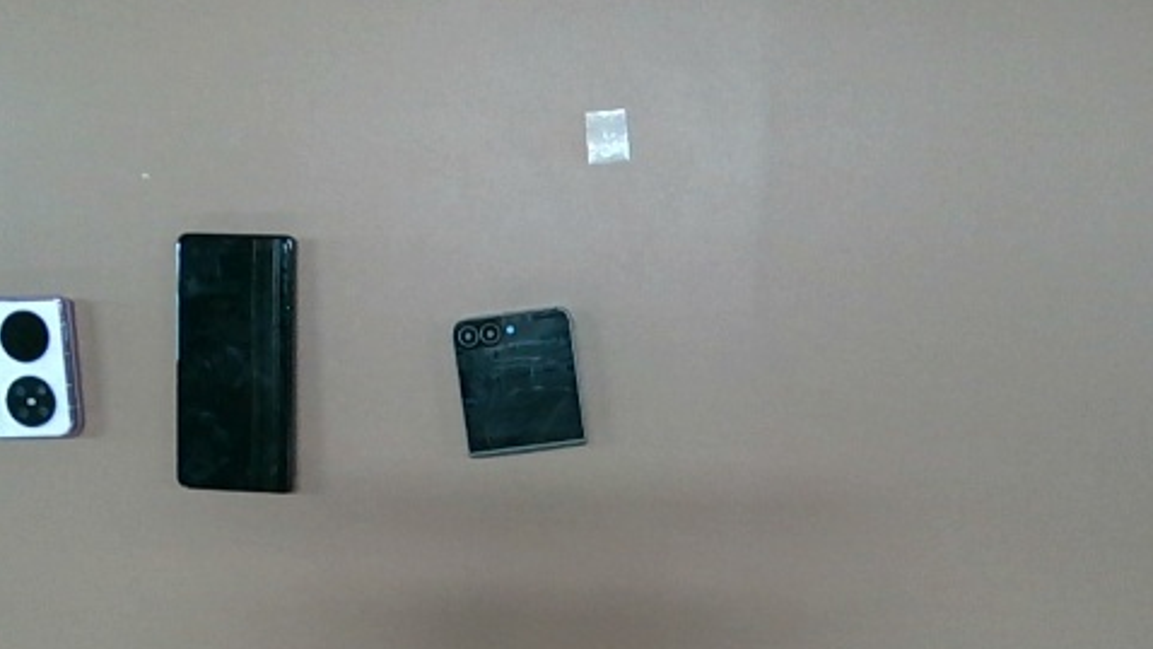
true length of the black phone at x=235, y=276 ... 6 in
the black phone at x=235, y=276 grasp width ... 3 in
